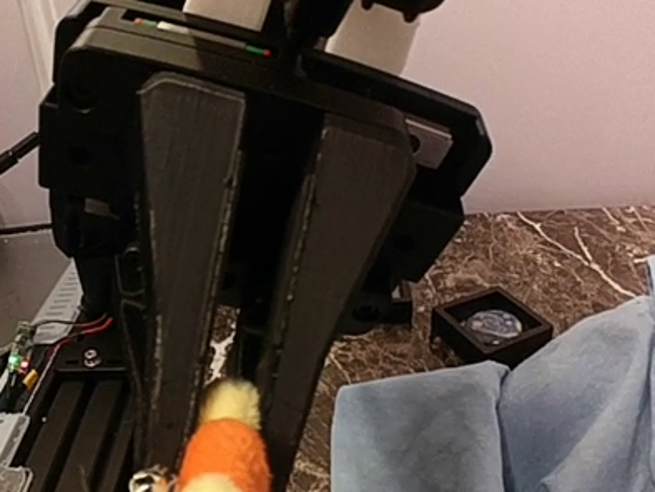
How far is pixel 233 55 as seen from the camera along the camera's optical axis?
109 millimetres

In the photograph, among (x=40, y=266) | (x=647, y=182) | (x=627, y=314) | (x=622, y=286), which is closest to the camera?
(x=627, y=314)

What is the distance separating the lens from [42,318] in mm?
461

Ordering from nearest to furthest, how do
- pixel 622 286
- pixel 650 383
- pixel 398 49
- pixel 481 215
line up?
pixel 398 49, pixel 650 383, pixel 622 286, pixel 481 215

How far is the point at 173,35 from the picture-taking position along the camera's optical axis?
0.352ft

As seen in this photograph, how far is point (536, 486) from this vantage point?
8.45 inches

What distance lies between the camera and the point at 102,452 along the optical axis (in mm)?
324

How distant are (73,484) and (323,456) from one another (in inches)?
6.04

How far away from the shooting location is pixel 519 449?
8.69 inches

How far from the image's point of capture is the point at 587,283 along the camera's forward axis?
0.49 metres

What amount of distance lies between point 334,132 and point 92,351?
369mm

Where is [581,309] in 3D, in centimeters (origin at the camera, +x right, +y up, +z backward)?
(21.9, -5.2, -45.6)

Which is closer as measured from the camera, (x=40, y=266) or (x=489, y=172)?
(x=40, y=266)

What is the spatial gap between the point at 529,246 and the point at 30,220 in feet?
1.95

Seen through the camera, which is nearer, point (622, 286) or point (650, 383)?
point (650, 383)

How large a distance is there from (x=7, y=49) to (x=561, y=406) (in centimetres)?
65.3

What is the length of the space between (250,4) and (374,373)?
12.55 inches

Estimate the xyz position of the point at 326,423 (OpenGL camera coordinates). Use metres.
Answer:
(0.000, -0.112, -0.349)

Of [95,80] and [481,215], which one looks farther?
[481,215]

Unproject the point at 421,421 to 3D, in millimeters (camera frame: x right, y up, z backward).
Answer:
(41, -75, -235)

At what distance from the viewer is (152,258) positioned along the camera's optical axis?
8.4 cm

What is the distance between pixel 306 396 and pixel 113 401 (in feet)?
1.08

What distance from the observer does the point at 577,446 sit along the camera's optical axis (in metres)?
0.20
